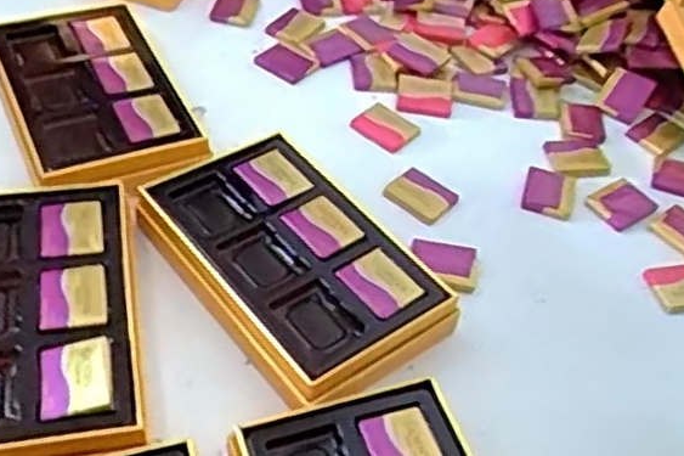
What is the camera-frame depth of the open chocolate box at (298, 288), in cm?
48.3
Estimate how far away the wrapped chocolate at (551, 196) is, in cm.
56.8
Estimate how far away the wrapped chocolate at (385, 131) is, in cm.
59.9
